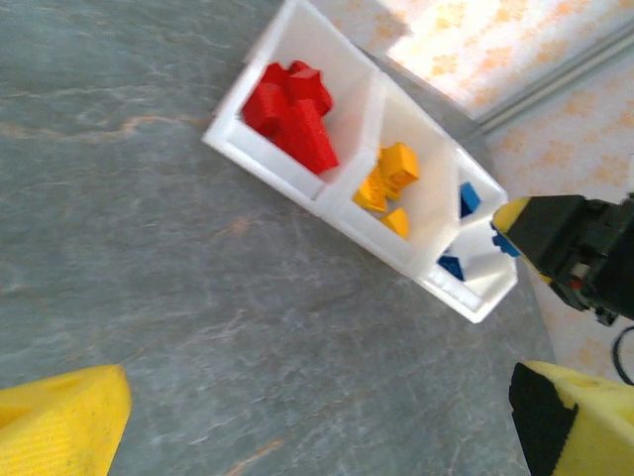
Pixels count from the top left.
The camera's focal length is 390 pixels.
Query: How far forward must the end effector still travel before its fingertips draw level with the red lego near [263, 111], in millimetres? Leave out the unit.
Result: 296
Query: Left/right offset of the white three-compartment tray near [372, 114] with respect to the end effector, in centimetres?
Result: right 5
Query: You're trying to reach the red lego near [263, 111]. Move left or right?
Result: left
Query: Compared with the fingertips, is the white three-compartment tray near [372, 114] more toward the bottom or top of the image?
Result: top
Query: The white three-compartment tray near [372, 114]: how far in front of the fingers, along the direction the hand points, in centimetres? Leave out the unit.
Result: 32
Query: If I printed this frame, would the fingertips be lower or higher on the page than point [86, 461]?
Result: higher
